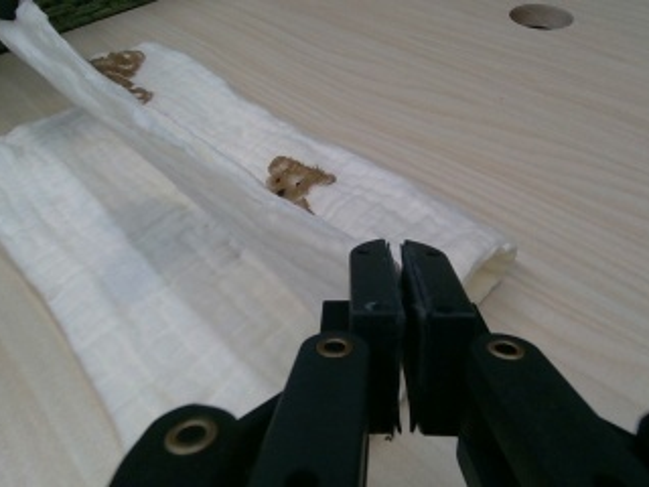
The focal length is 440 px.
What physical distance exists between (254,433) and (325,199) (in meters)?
0.16

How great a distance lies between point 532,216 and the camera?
20.5 cm

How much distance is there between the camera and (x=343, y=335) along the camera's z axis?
7.3 centimetres

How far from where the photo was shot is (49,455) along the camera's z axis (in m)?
0.15

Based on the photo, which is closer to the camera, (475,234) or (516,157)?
(475,234)

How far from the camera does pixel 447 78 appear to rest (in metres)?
0.29

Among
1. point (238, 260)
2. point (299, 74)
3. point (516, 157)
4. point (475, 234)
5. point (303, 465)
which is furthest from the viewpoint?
point (299, 74)

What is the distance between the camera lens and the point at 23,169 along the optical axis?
262 millimetres

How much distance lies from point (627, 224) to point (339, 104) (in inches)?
6.86

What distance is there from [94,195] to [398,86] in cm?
19.4

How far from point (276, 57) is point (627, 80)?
0.789ft

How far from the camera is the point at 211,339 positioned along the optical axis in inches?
7.00

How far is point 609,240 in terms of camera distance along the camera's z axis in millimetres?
191

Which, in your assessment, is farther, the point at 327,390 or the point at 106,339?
the point at 106,339

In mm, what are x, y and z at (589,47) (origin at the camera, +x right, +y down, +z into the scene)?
(191, -142, 306)

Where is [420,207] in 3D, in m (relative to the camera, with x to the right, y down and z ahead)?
(0.044, -0.016, 0.198)

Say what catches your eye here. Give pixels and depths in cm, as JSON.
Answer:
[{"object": "cloth", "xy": [126, 266], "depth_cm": 20.6}]

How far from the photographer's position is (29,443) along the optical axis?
6.22 inches
